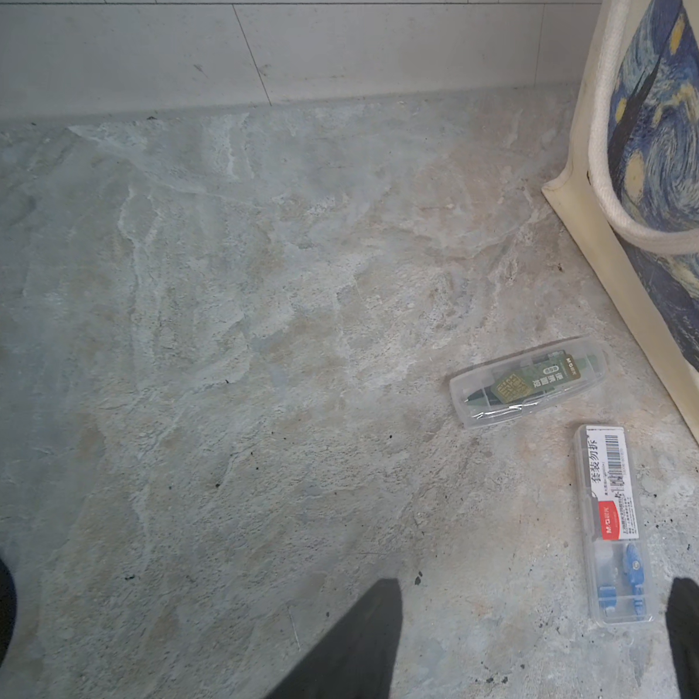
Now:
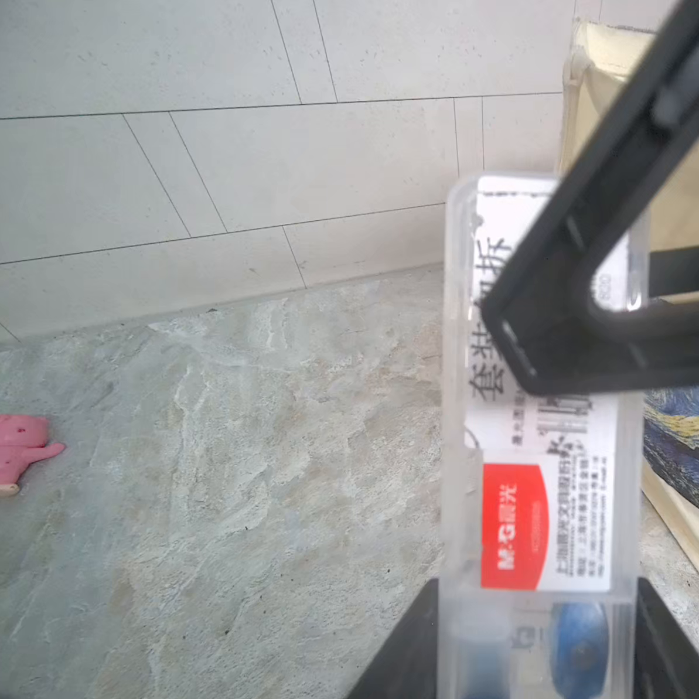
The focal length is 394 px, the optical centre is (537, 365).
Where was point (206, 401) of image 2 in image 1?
[160, 233]
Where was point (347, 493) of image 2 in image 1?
[340, 353]
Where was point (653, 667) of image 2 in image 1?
on the gripper
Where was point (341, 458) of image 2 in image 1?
[331, 315]
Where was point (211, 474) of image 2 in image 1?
[178, 318]
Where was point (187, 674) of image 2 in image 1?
[178, 523]
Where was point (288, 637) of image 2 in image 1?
[286, 493]
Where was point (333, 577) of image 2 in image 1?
[330, 437]
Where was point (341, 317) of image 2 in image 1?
[319, 147]
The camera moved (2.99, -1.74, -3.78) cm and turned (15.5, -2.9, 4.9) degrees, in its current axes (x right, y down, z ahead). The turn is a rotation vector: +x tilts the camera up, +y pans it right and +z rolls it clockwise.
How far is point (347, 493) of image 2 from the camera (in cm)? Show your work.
Match in image 1: (340, 353)
Lens distortion: small, but non-square pixels can throw off triangulation
Depth by eye ~ 33.9 cm
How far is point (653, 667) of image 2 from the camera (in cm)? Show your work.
Match in image 1: it moves with the camera, so can't triangulate
Depth by eye ~ 7.1 cm
